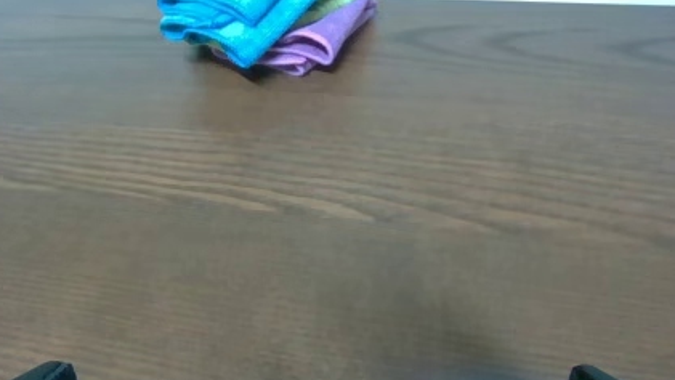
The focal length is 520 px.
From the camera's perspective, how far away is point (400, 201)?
0.339m

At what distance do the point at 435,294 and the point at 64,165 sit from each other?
0.918 ft

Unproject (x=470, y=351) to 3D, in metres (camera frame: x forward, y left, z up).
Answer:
(0.257, -0.065, -0.080)

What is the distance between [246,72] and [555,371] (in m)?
0.347

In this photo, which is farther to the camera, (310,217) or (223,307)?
(310,217)

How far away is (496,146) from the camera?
1.251ft

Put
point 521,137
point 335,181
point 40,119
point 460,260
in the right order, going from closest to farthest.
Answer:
point 460,260, point 335,181, point 521,137, point 40,119

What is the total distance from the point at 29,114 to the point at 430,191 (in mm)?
338

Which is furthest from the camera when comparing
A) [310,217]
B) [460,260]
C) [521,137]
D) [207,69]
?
[207,69]

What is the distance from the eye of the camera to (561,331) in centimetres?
26.5

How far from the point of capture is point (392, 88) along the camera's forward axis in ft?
1.458

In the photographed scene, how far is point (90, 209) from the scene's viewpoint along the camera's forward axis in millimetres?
340

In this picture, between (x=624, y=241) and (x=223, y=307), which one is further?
(x=624, y=241)

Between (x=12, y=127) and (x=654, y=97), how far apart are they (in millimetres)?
520

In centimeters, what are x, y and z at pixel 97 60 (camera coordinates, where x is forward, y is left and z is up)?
(49.9, 23.4, 12.6)

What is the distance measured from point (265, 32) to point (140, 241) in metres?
0.196

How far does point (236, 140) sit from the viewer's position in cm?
39.4

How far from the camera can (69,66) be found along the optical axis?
1.607 feet

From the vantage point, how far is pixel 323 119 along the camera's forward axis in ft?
1.351

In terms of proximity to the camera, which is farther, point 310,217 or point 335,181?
point 335,181

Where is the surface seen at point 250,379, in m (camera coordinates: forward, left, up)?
(0.248, 0.042, -0.092)

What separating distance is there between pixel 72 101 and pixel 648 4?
585 millimetres

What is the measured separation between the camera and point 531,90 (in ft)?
1.432
